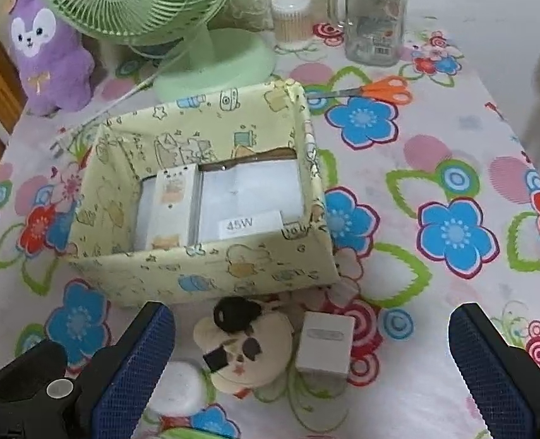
Tell me by how much pixel (182, 160) is farther from the camera than pixel (364, 409). Answer in centimetres.
Approx. 11.6 cm
Quick one: pixel (293, 35) or the box at (213, 270), which is farther out from the camera?
Pixel (293, 35)
Range to the charger at (327, 343), in centimetres?
Approx. 27.8 cm
How far is the box at (213, 270) away from the charger at (327, 343), in centimetres?
Approx. 9.9 cm
Is pixel (164, 285) out past 70 cm from the camera? Answer yes or no.
No
